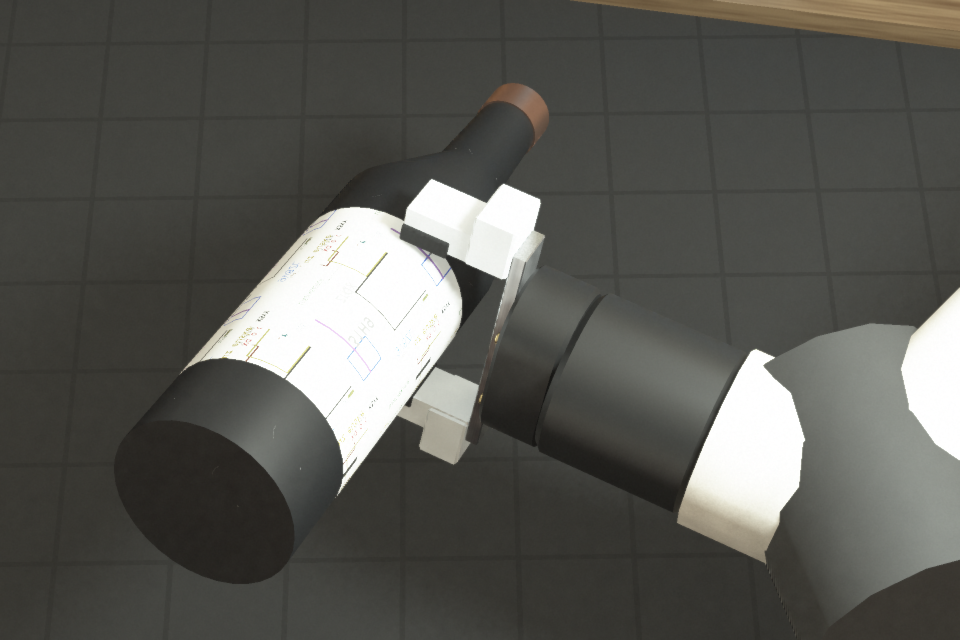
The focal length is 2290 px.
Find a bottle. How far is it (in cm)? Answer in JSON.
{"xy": [314, 363], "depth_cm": 86.1}
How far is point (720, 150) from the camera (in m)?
1.20
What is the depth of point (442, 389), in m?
0.98
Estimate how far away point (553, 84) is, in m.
1.22
